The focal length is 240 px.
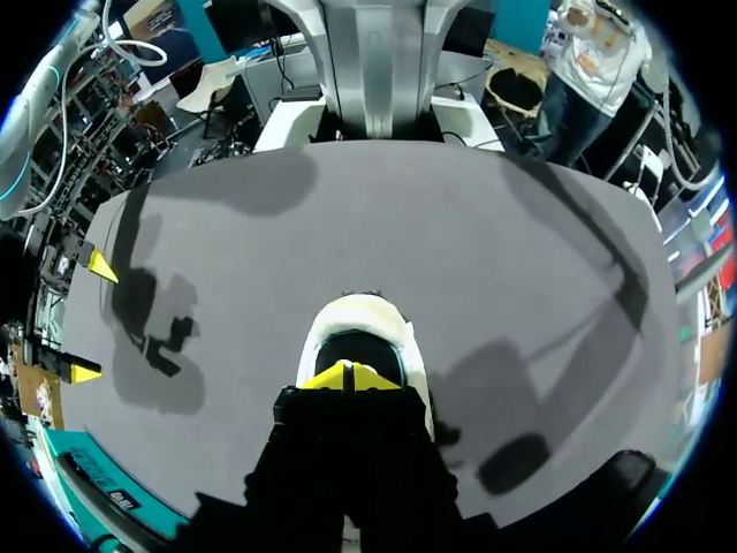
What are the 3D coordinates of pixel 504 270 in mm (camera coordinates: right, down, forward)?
(171, -6, 251)

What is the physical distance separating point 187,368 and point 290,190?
0.275 metres

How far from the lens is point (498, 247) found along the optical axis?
0.263m

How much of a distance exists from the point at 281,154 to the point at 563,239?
454 millimetres

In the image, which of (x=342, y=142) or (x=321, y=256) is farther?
(x=342, y=142)

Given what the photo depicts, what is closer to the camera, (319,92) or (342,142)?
(342,142)

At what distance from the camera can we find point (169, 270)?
28.6 centimetres

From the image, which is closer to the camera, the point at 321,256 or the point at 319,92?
the point at 321,256

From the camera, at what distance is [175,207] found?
1.092ft

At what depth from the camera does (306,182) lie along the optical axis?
12.51 inches

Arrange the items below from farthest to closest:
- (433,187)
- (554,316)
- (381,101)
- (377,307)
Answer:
(381,101), (433,187), (554,316), (377,307)

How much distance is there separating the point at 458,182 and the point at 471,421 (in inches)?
11.65

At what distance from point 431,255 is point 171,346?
35.3 centimetres

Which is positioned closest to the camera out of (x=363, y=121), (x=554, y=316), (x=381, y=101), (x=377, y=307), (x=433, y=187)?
(x=377, y=307)

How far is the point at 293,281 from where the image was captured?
0.265m

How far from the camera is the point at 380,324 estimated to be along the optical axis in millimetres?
130

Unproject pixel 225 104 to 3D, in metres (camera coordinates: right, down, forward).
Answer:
(-1.237, -1.572, 1.569)

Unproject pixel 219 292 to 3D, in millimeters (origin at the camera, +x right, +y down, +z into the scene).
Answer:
(-174, 20, 267)

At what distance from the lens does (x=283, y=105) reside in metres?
0.787

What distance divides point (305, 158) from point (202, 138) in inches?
86.97

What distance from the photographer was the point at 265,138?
69.9 cm

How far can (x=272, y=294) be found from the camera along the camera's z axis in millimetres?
262

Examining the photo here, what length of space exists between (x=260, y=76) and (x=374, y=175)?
937 millimetres
